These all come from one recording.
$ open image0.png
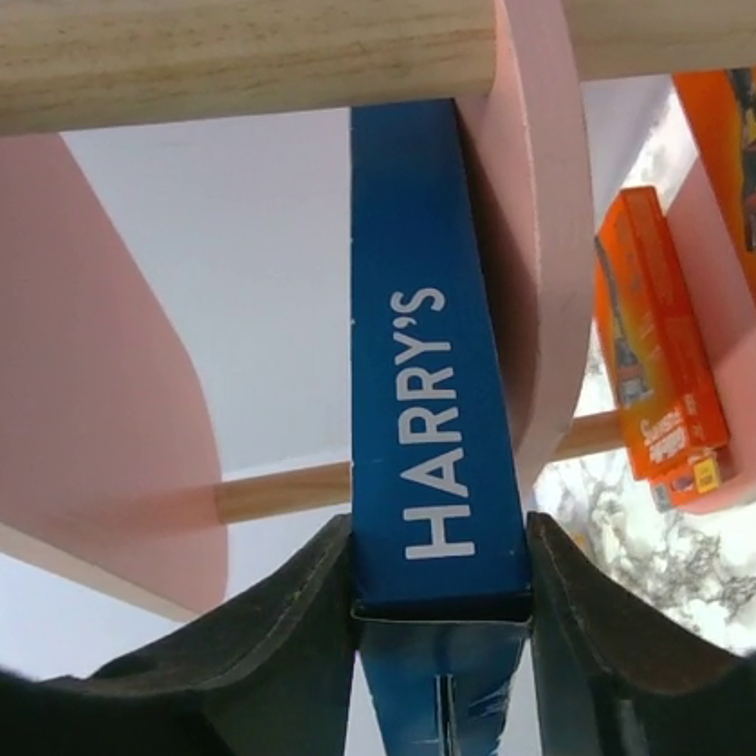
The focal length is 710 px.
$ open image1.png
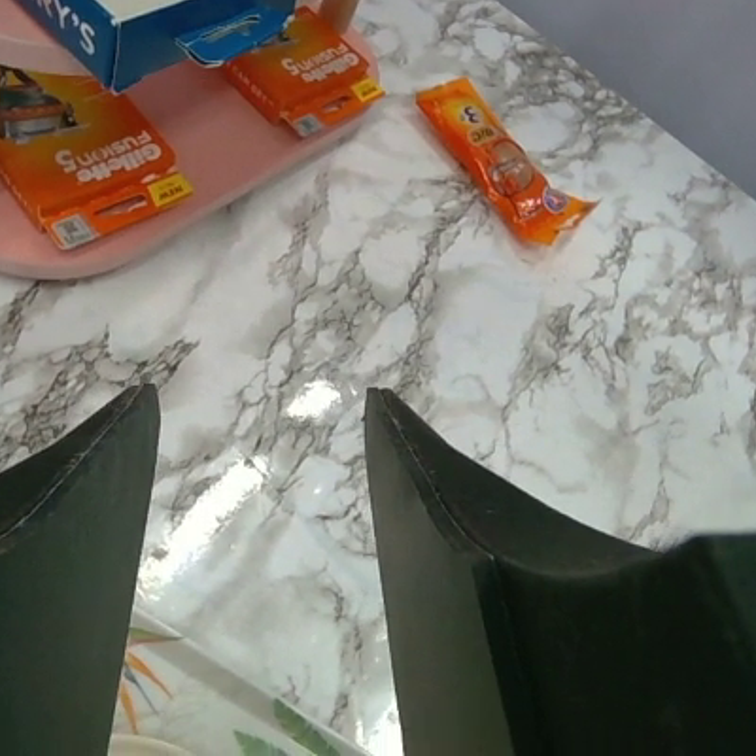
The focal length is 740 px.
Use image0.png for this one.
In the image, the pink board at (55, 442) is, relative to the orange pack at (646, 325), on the left.
